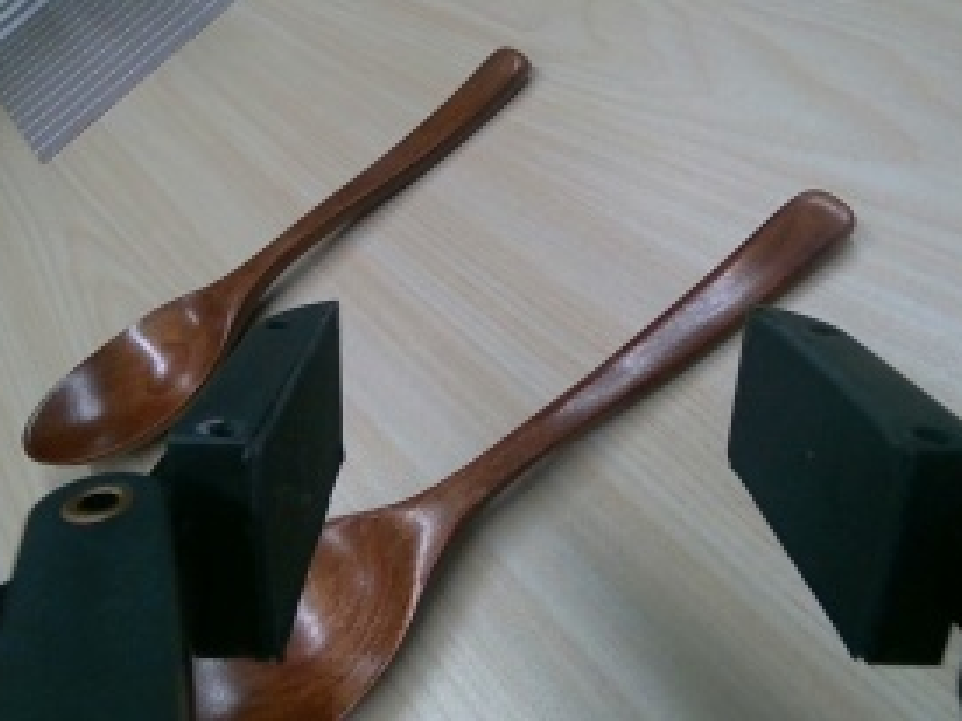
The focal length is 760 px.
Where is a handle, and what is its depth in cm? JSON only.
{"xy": [813, 222], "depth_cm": 16.6}
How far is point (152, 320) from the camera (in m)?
0.22
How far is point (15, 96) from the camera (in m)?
0.38
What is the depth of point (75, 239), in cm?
28.7
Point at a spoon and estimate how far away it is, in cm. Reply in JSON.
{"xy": [113, 404], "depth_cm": 20.9}
